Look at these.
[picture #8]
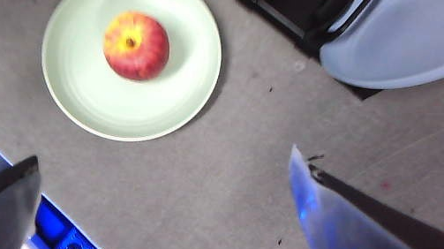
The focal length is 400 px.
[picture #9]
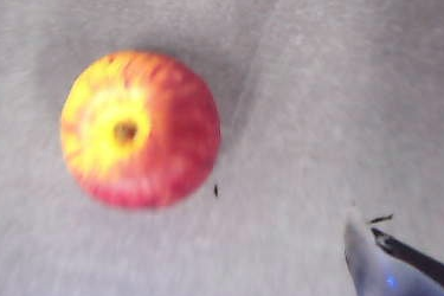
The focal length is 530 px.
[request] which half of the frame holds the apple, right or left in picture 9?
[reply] left
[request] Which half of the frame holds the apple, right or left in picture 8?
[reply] left
